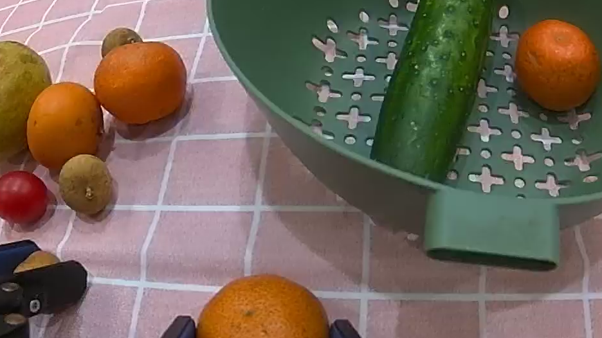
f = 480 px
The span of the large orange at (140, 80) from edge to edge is 45 millimetres.
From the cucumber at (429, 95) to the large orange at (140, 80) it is 128 millimetres.
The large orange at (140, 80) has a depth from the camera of 213 millimetres.
